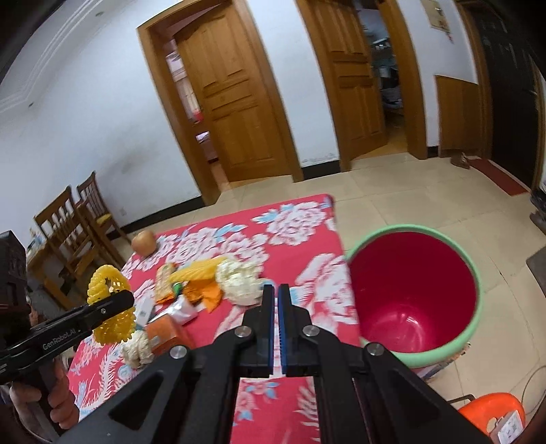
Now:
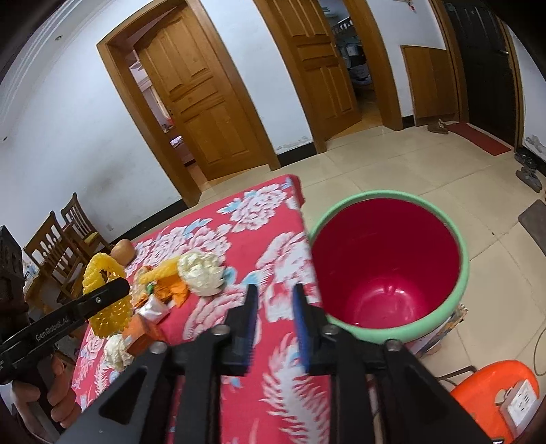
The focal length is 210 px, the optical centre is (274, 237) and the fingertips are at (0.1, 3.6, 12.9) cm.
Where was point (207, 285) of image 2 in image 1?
[247, 295]
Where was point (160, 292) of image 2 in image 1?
[190, 293]
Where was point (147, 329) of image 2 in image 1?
[178, 332]
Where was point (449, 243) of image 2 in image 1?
[468, 282]
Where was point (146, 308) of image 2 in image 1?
[174, 309]
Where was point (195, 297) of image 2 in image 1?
[228, 305]
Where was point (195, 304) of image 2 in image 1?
[228, 312]
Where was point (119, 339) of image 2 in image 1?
[139, 336]
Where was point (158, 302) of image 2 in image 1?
[188, 304]
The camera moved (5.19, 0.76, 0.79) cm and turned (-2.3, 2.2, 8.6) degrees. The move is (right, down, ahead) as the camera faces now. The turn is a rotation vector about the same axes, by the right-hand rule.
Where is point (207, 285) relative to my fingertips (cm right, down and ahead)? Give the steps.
In image 1: (247, 295)
Lens distortion: too large to triangulate
Depth by eye ≈ 25.6 cm
Right of the camera ≈ -8.7 cm
Down from the camera ≈ 6.1 cm
From the fingertips = (right, down, depth) - fingertips = (-8.7, 6.1, 25.6) - (0.1, 3.6, 12.9) = (-8.8, 2.5, 12.7) cm
Is that point where the fingertips would close? no
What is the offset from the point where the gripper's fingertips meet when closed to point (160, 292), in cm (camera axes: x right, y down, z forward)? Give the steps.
In image 1: (190, 293)
Lens distortion: too large to triangulate
Depth by eye ≈ 28.7 cm
Right of the camera ≈ -17.9 cm
Down from the camera ≈ 8.6 cm
From the fingertips = (right, down, depth) - fingertips = (-17.9, 8.6, 28.7) - (0.1, 3.6, 12.9) = (-18.0, 5.0, 15.8) cm
Is that point where the fingertips would close? no
